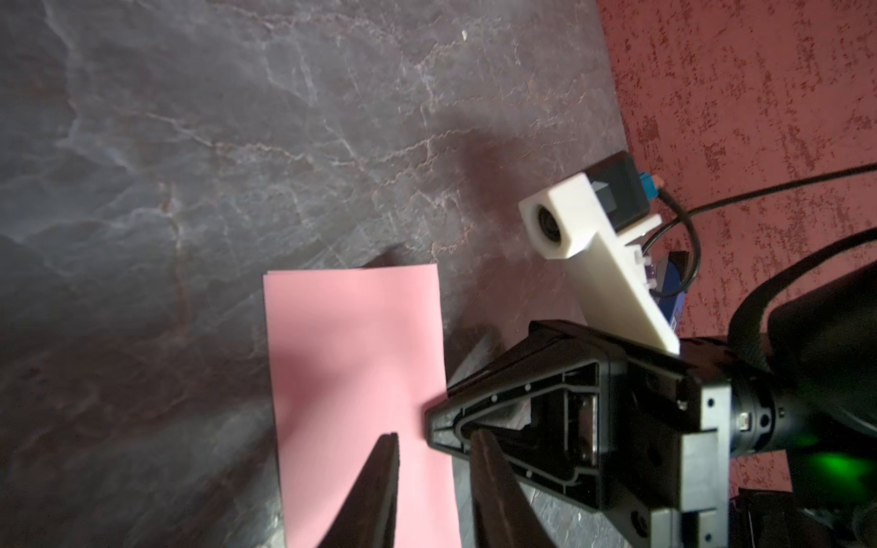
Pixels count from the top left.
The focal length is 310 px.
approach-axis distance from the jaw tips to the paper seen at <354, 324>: 4.3 cm
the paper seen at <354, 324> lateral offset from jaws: left 3.4 cm
